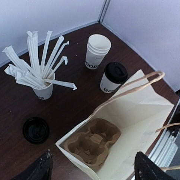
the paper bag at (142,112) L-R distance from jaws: right: 12.5cm
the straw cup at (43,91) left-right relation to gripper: left
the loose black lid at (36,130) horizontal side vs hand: left
